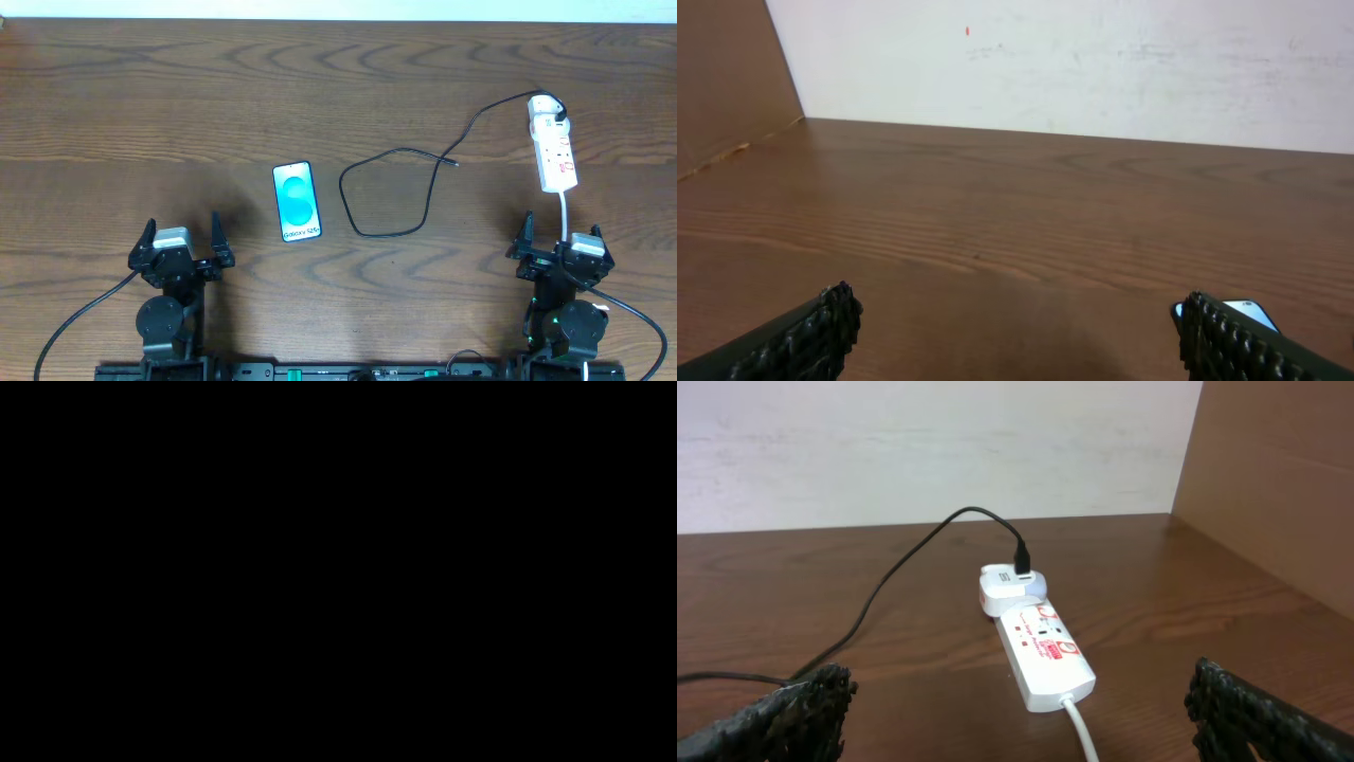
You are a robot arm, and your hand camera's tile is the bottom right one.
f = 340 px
(1) What's the forward offset of the socket near x=1041, y=653 from the fingertips along the tool axis?
A) 0.096 m
B) 0.168 m
Solution: B
(2) I need to center on the socket near x=1041, y=653. Shift left or right?
A) right
B) left
Solution: A
